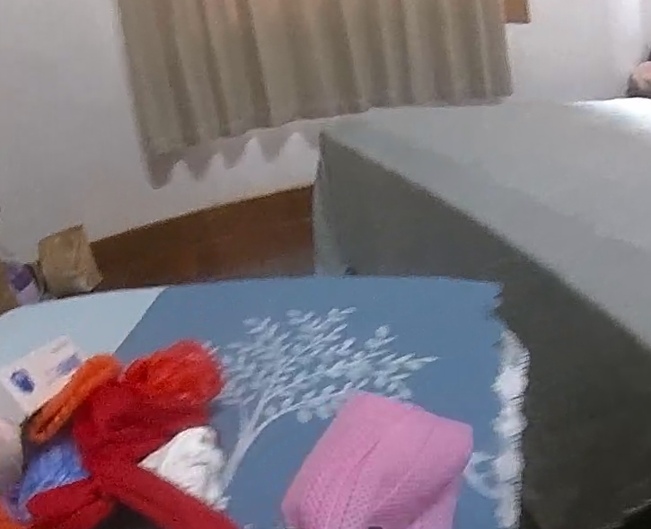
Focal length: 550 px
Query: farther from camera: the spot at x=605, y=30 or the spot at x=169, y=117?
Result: The spot at x=605, y=30, by depth.
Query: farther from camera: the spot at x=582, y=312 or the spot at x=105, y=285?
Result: The spot at x=105, y=285, by depth.
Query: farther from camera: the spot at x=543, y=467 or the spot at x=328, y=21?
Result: The spot at x=328, y=21, by depth.
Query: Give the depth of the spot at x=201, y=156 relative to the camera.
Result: Roughly 223 centimeters.
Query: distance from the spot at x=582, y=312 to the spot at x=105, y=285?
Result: Best guess: 201 centimeters.
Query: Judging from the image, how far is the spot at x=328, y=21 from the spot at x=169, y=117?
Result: It's about 72 centimeters.
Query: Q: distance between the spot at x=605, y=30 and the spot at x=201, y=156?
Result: Straight line: 210 centimeters.
